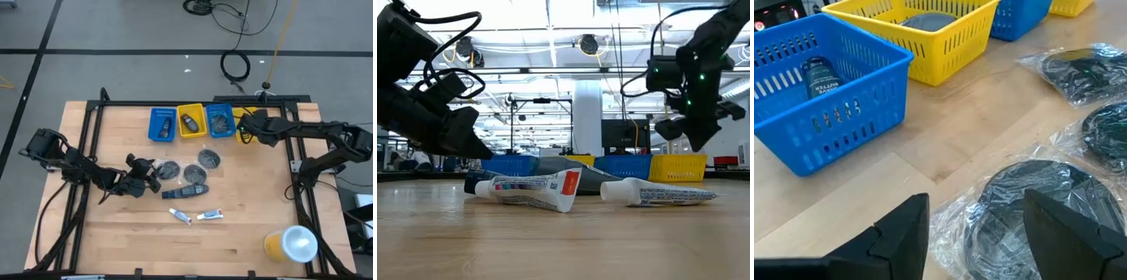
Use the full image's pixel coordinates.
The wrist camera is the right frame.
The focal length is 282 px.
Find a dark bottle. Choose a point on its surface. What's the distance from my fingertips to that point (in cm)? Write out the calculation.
Where the fingertips would meet: at (974, 200), depth ~ 11.0 cm
Dark bottle: at (821, 75), depth ~ 24.8 cm
Forward = object depth - fingertip depth = 24.8 - 11.0 = 13.8 cm
Right of the fingertips ~ -12.3 cm
Down from the fingertips ~ -8.6 cm
Straight-line distance = sqrt(forward**2 + right**2 + down**2) = sqrt(13.8**2 + (-12.3)**2 + (-8.6)**2) = 20.4 cm
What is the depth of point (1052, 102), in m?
0.23
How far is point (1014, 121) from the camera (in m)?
0.22
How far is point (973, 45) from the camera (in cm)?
28.5
